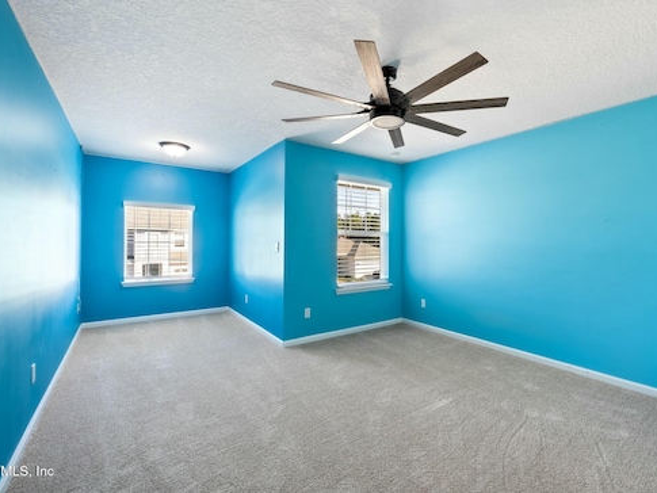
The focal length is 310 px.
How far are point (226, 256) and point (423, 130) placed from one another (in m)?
4.08

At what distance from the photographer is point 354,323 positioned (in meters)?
4.41

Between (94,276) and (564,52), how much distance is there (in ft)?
19.9

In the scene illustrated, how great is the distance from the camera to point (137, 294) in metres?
5.26

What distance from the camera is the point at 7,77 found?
1906mm

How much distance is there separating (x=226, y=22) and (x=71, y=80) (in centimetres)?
163

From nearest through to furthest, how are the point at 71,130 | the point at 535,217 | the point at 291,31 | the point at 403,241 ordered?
the point at 291,31, the point at 535,217, the point at 71,130, the point at 403,241

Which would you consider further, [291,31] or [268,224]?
[268,224]

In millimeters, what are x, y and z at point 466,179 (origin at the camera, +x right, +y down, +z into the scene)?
(1857, -887, 3940)

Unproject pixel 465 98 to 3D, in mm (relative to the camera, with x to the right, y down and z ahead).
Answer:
(1210, -1290, 2594)

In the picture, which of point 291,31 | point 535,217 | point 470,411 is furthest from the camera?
point 535,217

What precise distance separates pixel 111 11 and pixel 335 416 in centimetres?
287

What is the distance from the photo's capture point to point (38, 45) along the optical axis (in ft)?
7.35

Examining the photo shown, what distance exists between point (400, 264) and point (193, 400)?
3299 millimetres

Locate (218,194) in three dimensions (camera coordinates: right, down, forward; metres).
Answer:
(-1.88, -0.93, 5.82)

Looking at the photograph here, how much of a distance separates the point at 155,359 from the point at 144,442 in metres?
1.60

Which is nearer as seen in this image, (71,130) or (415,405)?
(415,405)

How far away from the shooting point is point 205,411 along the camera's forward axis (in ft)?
8.18

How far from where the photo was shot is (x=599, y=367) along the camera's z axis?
2680mm

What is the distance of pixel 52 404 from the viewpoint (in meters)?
2.68

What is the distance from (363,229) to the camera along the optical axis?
15.3 feet

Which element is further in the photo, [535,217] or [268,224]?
[268,224]

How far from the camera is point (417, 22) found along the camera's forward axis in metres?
1.75
